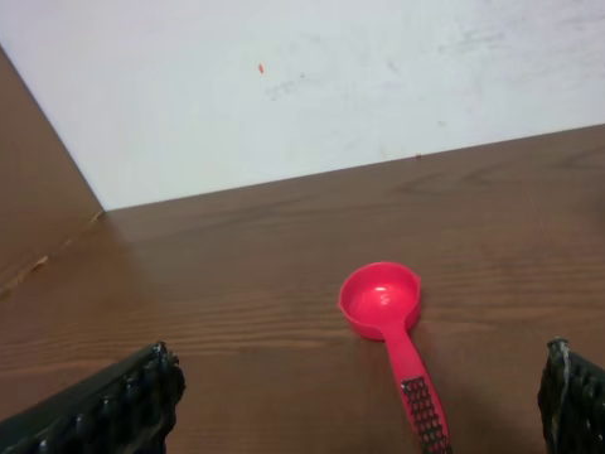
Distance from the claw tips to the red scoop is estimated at 25 cm.
